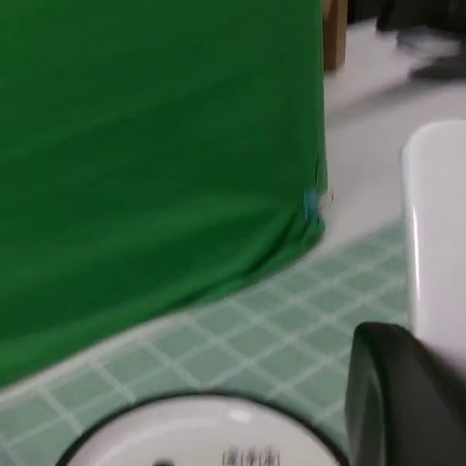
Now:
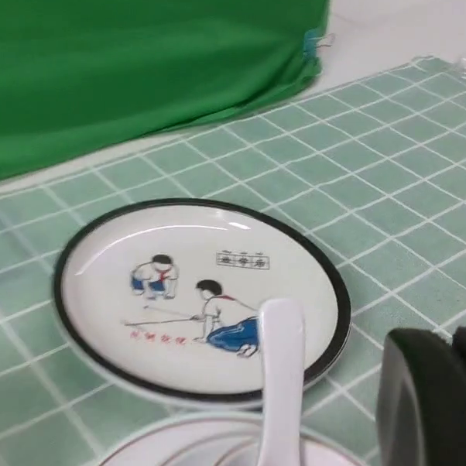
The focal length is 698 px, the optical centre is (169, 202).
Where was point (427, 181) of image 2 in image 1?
hidden
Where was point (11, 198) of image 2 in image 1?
[7, 409]
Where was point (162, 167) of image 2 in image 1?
[166, 353]
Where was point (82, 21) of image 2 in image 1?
[68, 220]
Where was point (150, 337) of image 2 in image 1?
out of view
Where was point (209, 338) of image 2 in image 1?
out of view
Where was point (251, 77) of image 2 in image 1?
[251, 246]
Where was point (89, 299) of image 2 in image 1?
out of view
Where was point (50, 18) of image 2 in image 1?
[36, 222]
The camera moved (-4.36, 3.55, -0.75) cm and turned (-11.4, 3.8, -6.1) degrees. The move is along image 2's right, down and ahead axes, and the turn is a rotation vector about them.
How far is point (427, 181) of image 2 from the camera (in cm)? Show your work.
Match in image 1: hidden, so can't triangulate
Depth by eye ≈ 60.9 cm
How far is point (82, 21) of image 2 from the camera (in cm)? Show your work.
Match in image 1: (68, 220)
Lens distortion: small
Without the rotation = (68, 220) rotated by (11.4, -3.8, 6.1) degrees = (24, 66)
Disparity in x = 24 - 82 = -58 px
Pixels from centre = 24 - 169 = -145 px
Depth = (focal length × move right - pixels from centre × move ahead) / disparity = (698 × (-4.36) - (-145) × (-0.75)) / (-58) = (-3043.28 - 108.75) / (-58) = -3152.03 / (-58) = 54.3 cm
